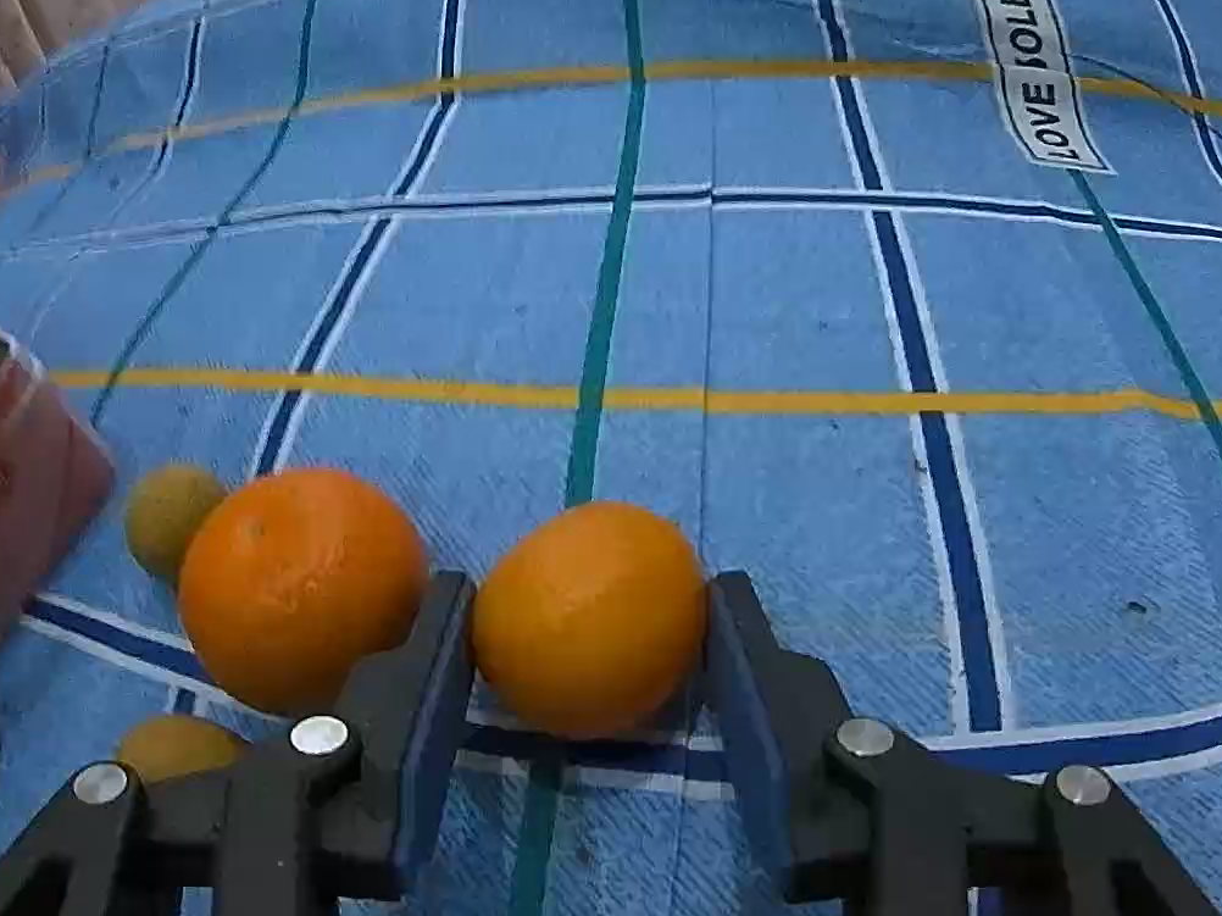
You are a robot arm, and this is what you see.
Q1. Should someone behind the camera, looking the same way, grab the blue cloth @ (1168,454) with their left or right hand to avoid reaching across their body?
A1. right

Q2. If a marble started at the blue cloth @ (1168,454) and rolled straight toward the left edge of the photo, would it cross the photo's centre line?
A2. yes

